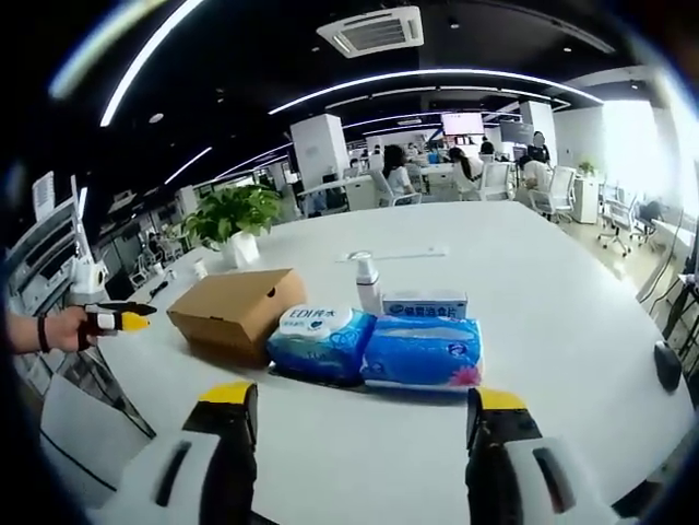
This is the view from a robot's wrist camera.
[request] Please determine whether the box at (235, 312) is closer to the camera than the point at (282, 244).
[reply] yep
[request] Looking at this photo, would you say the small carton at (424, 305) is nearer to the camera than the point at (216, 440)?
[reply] nope
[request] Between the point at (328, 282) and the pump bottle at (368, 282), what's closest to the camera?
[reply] the pump bottle at (368, 282)
